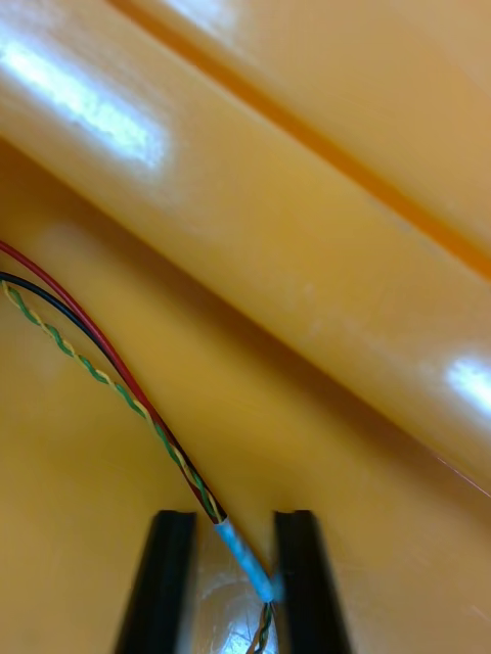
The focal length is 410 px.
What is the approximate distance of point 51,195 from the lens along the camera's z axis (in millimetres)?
100

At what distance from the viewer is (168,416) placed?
102 millimetres

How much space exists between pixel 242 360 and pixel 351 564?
0.060m

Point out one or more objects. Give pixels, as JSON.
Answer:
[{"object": "twisted cable", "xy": [243, 558]}]

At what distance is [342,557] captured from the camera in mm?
103

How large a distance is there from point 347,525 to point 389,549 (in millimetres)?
12

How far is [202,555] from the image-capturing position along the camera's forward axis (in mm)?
105

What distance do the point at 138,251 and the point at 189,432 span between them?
47mm

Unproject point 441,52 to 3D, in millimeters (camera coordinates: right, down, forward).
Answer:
(46, -62, 90)

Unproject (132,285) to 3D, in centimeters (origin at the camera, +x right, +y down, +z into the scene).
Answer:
(-2.6, -1.0, 10.0)

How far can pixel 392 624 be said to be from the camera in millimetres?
103

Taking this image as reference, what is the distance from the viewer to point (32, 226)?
3.97 inches

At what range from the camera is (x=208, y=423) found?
0.334 ft

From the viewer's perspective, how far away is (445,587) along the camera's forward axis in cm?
10.2
